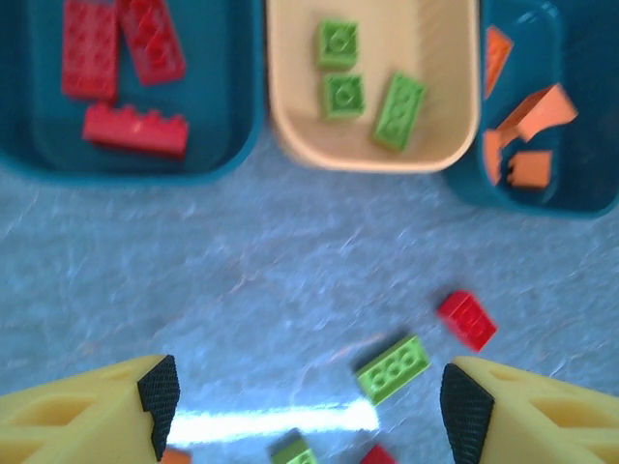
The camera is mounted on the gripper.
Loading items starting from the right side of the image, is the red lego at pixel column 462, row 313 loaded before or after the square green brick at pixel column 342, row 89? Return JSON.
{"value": "before"}
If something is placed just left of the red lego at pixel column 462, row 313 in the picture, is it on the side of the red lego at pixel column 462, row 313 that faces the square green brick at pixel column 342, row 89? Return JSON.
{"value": "yes"}
